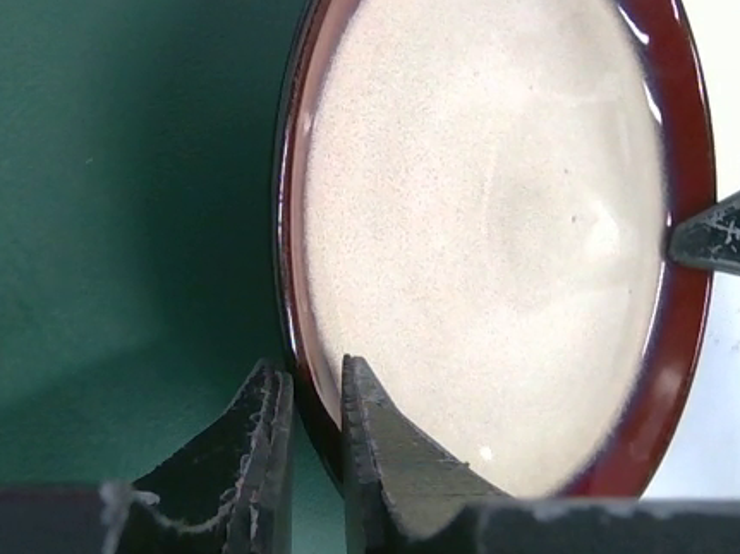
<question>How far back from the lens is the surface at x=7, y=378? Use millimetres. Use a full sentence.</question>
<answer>Along the camera's viewing axis, the surface at x=7, y=378 is 155 millimetres out.</answer>
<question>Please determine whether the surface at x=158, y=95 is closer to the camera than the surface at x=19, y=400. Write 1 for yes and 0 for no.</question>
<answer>0</answer>
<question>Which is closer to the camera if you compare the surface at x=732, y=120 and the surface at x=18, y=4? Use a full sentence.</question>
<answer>Of the two, the surface at x=732, y=120 and the surface at x=18, y=4, the one nearest the camera is the surface at x=18, y=4.</answer>
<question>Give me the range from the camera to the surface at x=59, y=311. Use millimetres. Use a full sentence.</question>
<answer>Measured from the camera, the surface at x=59, y=311 is 165 millimetres away.</answer>
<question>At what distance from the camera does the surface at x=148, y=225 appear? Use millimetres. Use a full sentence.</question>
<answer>In this image, the depth of the surface at x=148, y=225 is roughly 183 millimetres.</answer>
